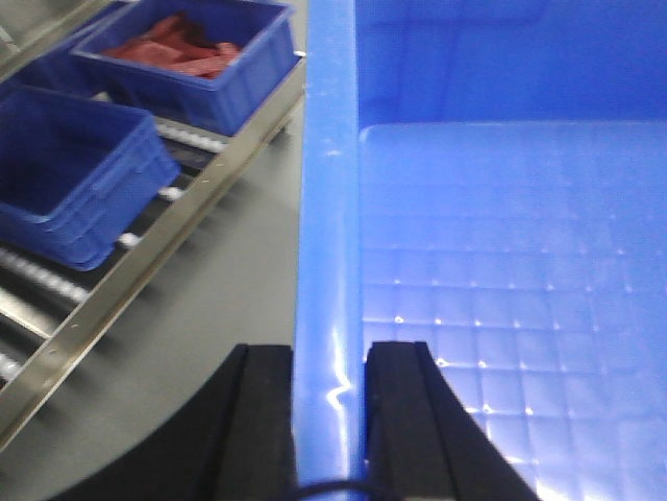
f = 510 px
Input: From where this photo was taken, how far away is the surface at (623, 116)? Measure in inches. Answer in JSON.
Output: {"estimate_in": 13.5}
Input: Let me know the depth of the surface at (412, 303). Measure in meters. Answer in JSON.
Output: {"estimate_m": 0.292}
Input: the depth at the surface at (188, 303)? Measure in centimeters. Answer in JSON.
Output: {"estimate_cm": 111.3}
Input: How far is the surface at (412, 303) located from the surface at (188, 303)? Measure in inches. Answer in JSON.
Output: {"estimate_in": 35.4}
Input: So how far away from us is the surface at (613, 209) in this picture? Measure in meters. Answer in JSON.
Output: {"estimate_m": 0.316}
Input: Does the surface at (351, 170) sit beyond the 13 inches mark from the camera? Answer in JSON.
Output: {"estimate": false}
